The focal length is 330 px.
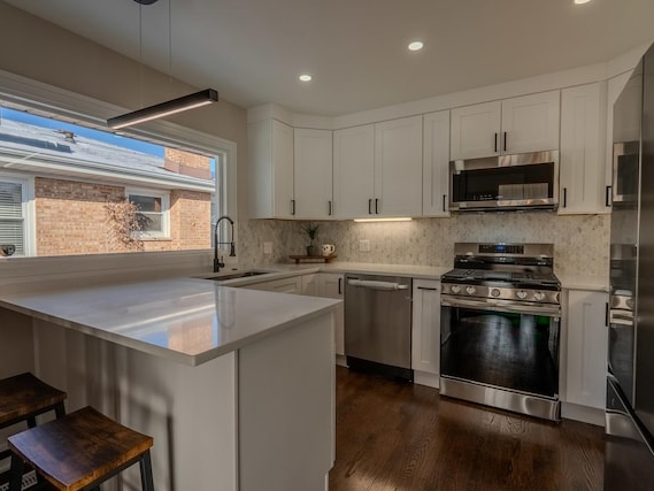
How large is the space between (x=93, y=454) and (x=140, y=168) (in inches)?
86.6

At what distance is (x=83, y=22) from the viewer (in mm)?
2012

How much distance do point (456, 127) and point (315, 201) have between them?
157 cm

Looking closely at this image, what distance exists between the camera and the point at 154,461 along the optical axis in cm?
140

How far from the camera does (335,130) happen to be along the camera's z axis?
368 cm

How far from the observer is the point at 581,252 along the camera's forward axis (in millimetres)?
2774

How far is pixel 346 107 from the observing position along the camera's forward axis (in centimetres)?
341

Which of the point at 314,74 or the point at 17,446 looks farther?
the point at 314,74

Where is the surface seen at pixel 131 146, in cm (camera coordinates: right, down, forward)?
(-153, -78, 261)

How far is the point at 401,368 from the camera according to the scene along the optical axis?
3.02 meters

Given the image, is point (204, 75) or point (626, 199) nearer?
point (626, 199)

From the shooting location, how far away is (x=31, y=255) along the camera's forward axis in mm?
2047

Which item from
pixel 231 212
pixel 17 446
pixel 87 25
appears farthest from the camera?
pixel 231 212

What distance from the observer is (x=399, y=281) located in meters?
2.98

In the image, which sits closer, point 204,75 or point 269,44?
point 269,44

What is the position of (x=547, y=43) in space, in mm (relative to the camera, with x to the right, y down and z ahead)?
(1475, -1353, 2212)

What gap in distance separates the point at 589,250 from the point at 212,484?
10.2 feet

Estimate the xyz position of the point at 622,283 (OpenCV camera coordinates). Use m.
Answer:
(1.12, 0.14, 1.26)

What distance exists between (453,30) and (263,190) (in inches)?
83.4

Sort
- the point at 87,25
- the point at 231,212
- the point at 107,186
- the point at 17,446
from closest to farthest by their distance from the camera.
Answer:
the point at 17,446, the point at 87,25, the point at 107,186, the point at 231,212

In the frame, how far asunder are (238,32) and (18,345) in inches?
90.8

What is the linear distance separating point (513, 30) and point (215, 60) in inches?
79.7

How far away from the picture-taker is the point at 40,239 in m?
2.09
